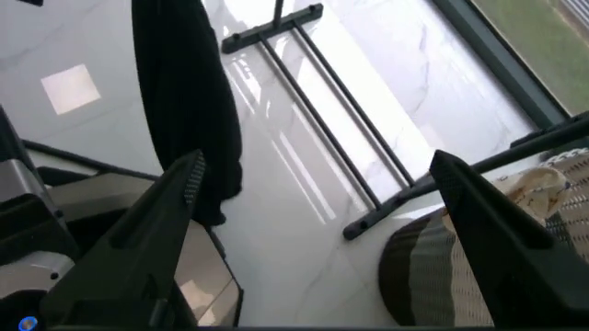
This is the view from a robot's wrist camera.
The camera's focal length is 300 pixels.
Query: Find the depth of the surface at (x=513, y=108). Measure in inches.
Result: It's roughly 44.8 in from the lens.
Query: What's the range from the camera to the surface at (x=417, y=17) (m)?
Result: 1.191 m, roughly.
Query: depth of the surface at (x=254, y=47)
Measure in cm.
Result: About 101.7 cm from the camera.
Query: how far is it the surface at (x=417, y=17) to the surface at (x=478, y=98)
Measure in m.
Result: About 0.406 m.
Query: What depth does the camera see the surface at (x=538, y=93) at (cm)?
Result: It's about 110.5 cm away.
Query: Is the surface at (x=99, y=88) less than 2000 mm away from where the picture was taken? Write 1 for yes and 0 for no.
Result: 1
